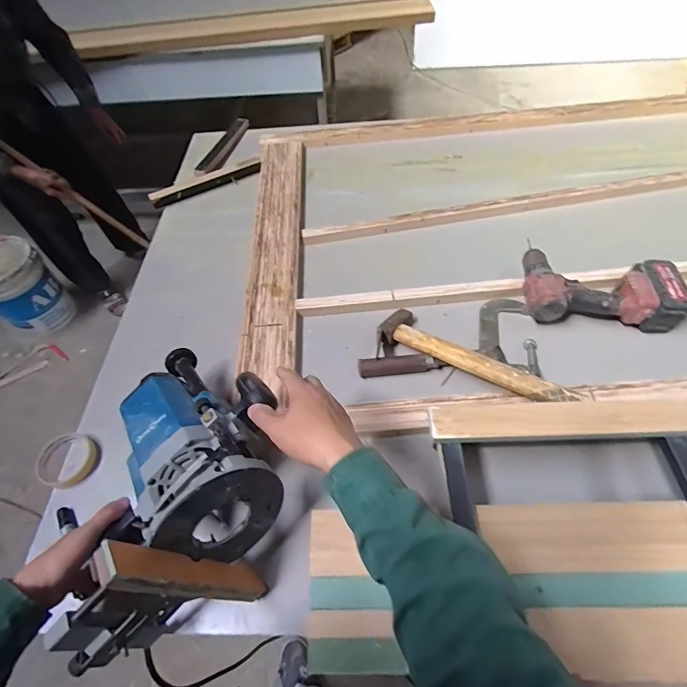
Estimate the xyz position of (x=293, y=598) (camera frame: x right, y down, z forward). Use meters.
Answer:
(-0.065, 0.328, 0.510)

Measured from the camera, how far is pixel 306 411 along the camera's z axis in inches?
14.99

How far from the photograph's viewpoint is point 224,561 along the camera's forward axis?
483 mm

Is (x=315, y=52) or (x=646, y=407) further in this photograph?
(x=315, y=52)

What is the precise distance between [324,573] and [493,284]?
0.575 m

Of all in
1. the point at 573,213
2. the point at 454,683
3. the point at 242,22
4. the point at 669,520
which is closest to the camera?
the point at 454,683

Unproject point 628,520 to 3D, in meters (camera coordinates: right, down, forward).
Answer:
(0.331, 0.205, 0.464)

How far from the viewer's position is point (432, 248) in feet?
2.625

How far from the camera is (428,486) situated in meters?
0.607

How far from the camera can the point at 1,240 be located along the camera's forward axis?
1444 mm

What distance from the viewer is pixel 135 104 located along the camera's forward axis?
4.525 ft

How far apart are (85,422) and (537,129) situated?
1191 mm

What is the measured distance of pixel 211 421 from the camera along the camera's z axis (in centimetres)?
49.0

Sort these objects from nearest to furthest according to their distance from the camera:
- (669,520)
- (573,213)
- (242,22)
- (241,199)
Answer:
(669,520) < (573,213) < (241,199) < (242,22)

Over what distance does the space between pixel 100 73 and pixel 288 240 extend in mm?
1010

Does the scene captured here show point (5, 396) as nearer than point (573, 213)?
No

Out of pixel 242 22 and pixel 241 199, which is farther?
pixel 242 22

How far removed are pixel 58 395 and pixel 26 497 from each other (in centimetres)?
35.3

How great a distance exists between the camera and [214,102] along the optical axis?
4.938 ft

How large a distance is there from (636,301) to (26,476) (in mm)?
1802

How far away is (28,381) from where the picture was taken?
1536 millimetres

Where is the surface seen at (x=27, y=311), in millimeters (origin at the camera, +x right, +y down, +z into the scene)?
(-1209, -121, 1519)

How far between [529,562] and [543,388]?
0.239 metres
